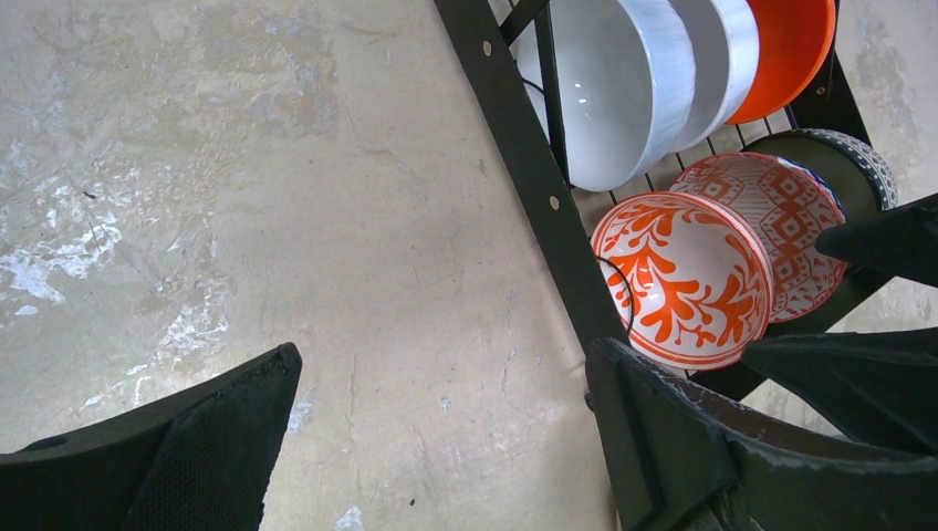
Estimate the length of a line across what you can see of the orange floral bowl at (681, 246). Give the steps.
True span: about 10.8 cm
Edges: (655, 193), (726, 365)
Span in the image = sqrt((726 - 655)^2 + (365 - 193)^2) = 186 px
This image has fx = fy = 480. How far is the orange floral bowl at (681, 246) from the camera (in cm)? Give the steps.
Depth = focal length * true span / span in the image = 480 * 10.8 / 186 = 27.9 cm
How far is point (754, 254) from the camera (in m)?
0.241
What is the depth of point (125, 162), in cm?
24.7
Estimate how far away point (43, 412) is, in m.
0.225
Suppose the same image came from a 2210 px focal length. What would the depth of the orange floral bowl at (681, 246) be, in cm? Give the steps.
Depth = focal length * true span / span in the image = 2210 * 10.8 / 186 = 128.3 cm
